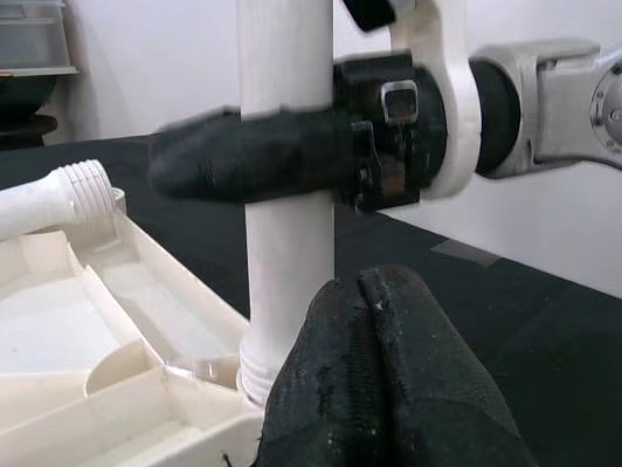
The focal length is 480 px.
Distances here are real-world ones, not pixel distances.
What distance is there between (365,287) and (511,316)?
0.32 m

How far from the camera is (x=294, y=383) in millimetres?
67

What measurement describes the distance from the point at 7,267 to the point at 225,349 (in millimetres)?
198

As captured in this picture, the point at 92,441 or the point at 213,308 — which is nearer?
the point at 92,441

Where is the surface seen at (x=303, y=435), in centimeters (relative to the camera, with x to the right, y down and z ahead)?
(-0.1, 2.6, 6.0)

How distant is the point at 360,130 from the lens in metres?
0.16

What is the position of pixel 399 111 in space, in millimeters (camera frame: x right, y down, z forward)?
(31, -42, 163)

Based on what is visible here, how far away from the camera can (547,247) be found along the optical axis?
407 mm

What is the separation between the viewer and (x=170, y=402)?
24.0 cm

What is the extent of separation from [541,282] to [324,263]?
288 millimetres

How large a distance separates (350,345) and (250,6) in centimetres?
13.6

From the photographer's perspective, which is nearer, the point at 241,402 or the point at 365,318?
the point at 365,318

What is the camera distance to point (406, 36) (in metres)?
0.18

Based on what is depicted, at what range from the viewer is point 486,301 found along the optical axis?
1.256 ft

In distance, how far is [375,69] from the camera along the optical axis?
0.17m

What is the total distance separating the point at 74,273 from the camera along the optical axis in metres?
0.39

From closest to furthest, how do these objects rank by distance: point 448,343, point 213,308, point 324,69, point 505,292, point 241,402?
point 448,343 < point 324,69 < point 241,402 < point 213,308 < point 505,292

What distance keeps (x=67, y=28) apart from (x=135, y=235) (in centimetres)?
87.1

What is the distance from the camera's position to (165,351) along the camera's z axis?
1.008 feet

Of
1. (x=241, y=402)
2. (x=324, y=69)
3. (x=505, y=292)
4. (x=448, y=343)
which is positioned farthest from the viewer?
(x=505, y=292)

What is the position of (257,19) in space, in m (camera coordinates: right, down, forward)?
(-0.018, -0.073, 0.163)

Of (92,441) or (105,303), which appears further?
(105,303)
